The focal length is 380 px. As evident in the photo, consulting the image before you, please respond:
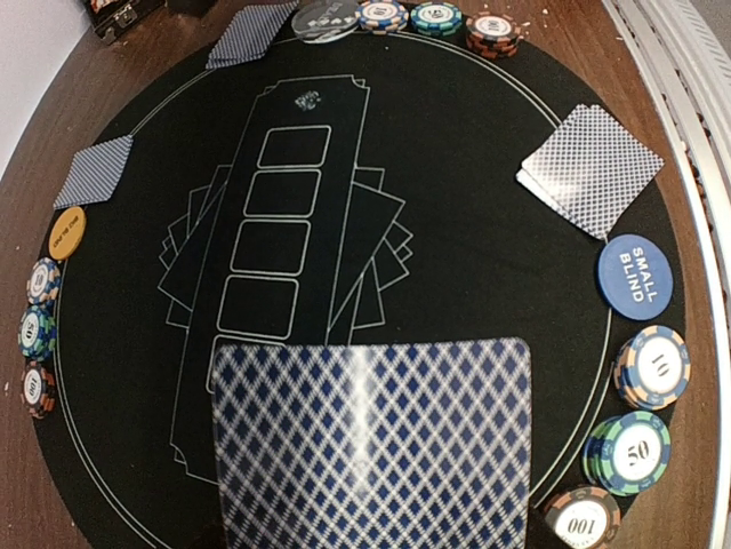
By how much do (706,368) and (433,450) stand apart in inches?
7.92

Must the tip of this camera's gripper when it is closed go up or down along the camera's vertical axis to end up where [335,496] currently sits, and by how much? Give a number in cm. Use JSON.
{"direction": "up", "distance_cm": 1.7}

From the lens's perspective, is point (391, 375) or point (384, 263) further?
point (384, 263)

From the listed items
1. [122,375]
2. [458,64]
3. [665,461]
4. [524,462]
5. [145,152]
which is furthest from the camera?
[145,152]

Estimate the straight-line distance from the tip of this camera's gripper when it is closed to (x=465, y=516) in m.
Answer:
0.040

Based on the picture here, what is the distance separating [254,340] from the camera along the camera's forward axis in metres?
0.199

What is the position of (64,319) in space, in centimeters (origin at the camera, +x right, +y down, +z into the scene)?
(-23.7, 2.6, 22.7)

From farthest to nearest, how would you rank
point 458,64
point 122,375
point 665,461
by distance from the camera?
1. point 458,64
2. point 122,375
3. point 665,461

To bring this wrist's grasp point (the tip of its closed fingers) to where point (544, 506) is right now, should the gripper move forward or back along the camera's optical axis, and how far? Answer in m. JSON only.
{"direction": "forward", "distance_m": 0.058}

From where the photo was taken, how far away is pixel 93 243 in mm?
242

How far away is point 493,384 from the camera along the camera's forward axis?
63mm

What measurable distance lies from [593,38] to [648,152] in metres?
0.127

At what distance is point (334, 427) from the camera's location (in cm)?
6.2

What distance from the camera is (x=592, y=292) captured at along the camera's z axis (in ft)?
0.587

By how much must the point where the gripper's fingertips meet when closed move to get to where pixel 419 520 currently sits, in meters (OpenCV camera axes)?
(0.007, -0.012, -0.035)

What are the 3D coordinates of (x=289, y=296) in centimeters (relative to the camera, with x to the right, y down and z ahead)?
(-4.6, 0.6, 20.3)

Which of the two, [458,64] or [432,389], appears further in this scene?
[458,64]

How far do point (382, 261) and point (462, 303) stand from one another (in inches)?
1.86

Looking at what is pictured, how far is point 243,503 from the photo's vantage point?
58 mm

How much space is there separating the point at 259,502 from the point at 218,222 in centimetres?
20.1

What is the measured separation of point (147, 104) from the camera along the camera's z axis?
282 millimetres

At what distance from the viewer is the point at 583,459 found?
6.06 inches

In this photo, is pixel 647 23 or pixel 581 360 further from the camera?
pixel 647 23

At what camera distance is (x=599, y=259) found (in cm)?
18.1

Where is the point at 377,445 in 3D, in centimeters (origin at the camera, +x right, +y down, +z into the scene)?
(0.0, 2.7, 6.1)

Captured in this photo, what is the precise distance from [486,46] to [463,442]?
26.6 centimetres

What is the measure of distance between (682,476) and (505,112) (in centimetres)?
24.0
